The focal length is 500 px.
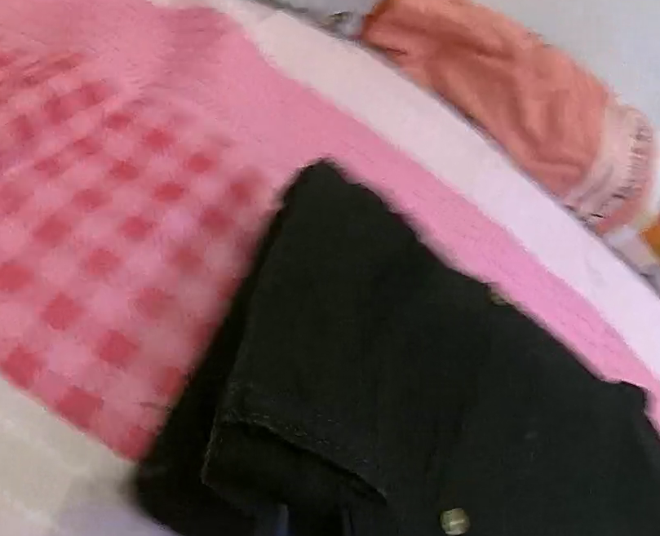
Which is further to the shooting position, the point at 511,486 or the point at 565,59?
the point at 565,59

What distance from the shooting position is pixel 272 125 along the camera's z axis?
0.299 m

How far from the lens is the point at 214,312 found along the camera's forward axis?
0.196 metres

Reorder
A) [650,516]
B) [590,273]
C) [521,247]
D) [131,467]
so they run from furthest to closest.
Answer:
[590,273], [521,247], [650,516], [131,467]

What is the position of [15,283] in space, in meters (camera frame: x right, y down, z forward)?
(-0.112, 0.000, 0.157)

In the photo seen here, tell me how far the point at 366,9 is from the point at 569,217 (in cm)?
29.5

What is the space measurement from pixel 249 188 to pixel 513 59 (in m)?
0.355

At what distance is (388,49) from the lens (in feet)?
1.550

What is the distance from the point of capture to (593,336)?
37.3cm

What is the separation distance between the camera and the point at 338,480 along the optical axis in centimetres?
12.6

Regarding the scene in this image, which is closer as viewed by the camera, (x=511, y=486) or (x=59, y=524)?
(x=59, y=524)

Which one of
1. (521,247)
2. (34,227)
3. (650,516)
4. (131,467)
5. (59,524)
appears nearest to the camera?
(59,524)

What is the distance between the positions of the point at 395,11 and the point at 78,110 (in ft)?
1.079

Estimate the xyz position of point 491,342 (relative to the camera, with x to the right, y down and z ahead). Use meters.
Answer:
(0.068, 0.029, 0.203)

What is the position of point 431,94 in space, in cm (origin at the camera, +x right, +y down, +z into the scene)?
(10.1, -17.9, 48.4)

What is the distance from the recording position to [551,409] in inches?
8.33

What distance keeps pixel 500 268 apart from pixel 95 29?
0.315m

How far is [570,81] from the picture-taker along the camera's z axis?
0.486 meters

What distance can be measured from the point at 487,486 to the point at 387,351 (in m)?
0.070

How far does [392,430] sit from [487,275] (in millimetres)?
196

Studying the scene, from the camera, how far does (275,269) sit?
166 mm

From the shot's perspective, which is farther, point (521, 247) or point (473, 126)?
point (473, 126)

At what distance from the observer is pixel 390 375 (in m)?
0.167
